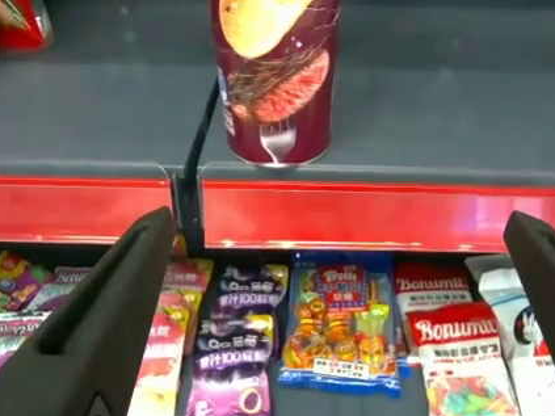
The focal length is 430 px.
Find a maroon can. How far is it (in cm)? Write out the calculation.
Location: (276, 79)
Endpoints: (219, 82), (332, 82)
Span in the image = 332 − 219 = 113 px
Real span ≈ 5.9 cm
Depth = focal length × real span ÷ span in the image = 430 × 5.9 ÷ 113 = 22.5 cm
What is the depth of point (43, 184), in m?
0.243
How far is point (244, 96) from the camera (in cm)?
21.9
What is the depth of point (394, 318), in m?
0.633
